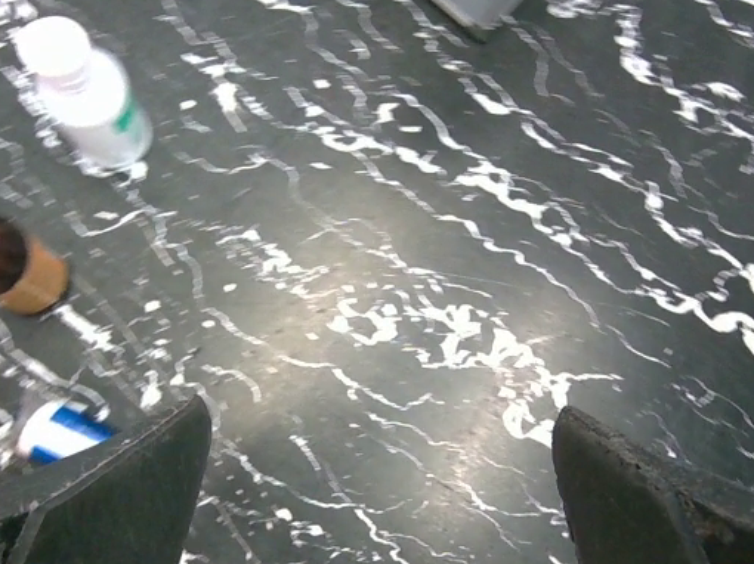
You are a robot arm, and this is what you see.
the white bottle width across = 4.4 cm
